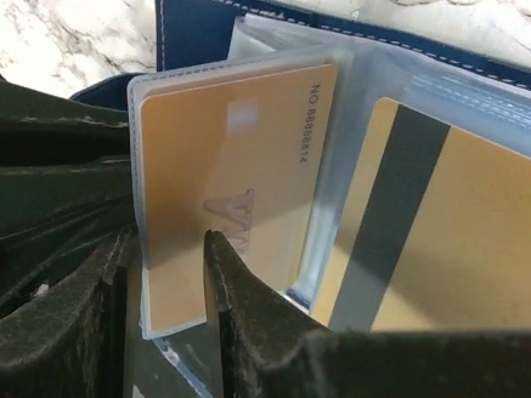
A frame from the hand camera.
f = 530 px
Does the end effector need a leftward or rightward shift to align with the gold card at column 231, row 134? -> right
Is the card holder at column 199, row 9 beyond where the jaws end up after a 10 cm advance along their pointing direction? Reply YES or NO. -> NO
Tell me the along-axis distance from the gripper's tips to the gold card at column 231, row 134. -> 1.2 cm
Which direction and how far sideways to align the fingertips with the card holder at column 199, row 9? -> right by 0.8 cm
